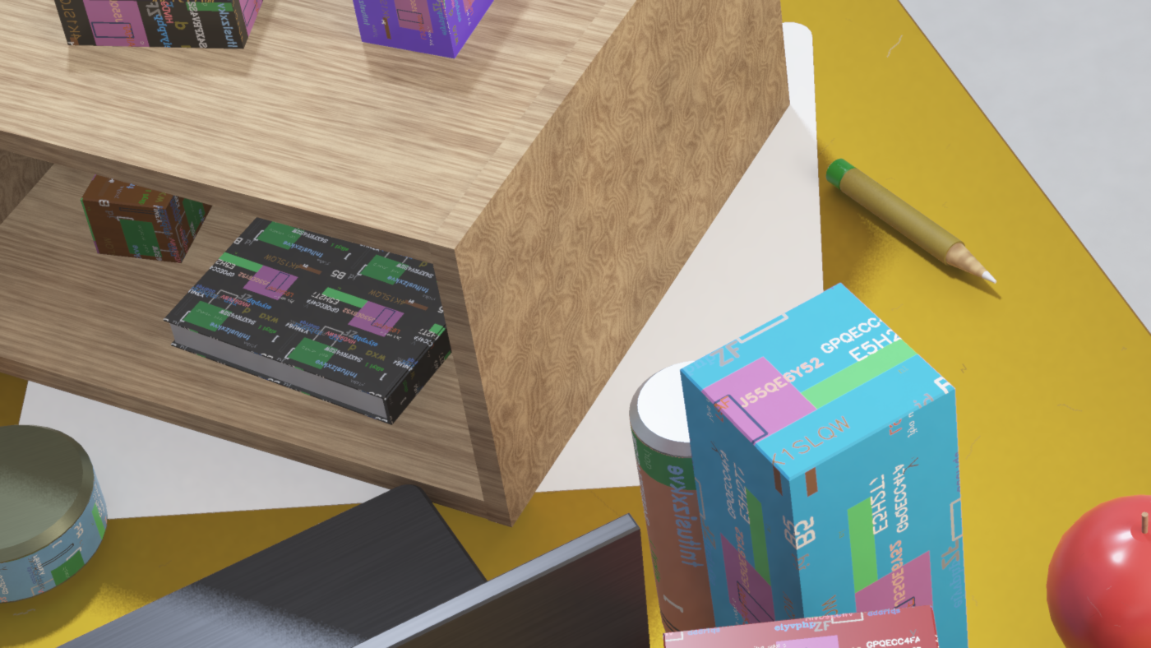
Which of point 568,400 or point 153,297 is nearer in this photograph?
point 568,400

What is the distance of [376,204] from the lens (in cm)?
125.4

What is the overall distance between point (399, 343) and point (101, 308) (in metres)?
0.165

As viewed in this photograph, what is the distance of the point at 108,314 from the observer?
4.795 feet

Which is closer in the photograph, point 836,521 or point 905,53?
point 836,521

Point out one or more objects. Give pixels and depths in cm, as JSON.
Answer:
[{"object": "marker", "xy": [903, 218], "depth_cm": 144.1}]

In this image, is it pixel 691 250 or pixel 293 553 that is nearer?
pixel 293 553

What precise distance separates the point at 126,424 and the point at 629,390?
240 millimetres

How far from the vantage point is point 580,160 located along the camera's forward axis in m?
1.317

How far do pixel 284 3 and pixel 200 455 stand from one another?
0.705ft

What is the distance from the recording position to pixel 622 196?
1.368m

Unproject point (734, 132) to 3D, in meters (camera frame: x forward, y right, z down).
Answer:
(1.471, 0.078, -0.094)

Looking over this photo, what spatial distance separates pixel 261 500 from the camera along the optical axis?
137.7 cm

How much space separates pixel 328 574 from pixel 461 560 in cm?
5.9

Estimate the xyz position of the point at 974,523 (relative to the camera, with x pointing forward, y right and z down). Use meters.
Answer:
(1.314, 0.174, 0.087)

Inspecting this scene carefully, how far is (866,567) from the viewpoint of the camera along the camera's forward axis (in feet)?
3.730

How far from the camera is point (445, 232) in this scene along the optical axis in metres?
1.235

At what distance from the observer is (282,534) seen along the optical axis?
1.360 metres
